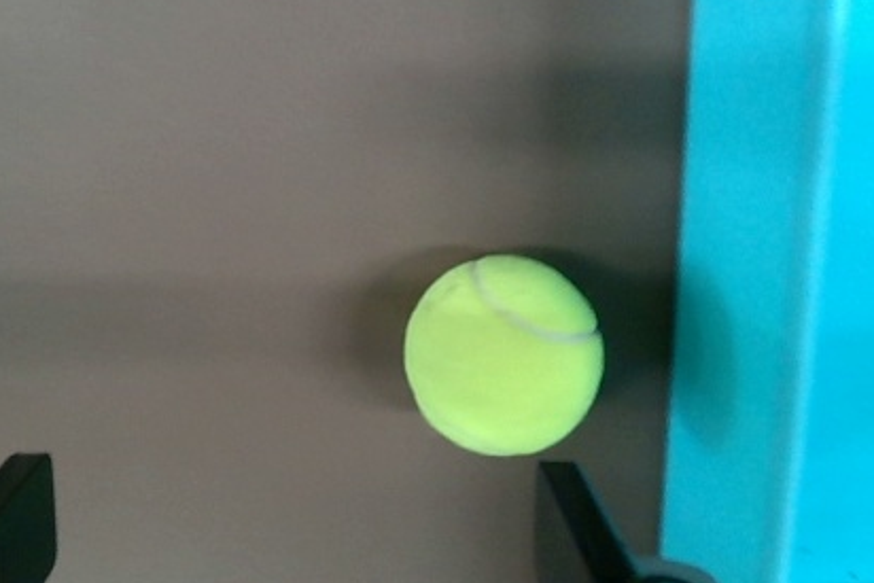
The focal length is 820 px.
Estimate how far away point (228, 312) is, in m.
0.312
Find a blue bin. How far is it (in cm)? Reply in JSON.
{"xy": [847, 450], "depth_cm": 33.4}
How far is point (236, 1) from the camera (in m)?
0.286
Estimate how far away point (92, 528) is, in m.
0.332
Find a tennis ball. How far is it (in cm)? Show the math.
Location: (503, 336)
Edge pixels: (504, 255), (504, 454)
Size in pixels = 454 - 255 = 199 px
Real size ≈ 6.6 cm
Distance = focal length · real size / size in pixels = 820 · 6.6 / 199 = 27.2 cm
